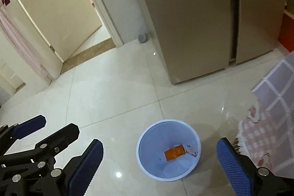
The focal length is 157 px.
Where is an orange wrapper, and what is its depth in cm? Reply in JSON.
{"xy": [174, 152], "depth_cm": 75.7}
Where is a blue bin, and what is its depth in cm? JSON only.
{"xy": [144, 136], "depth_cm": 62.0}
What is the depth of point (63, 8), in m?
1.413
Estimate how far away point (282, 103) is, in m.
0.145
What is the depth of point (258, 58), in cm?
99.1
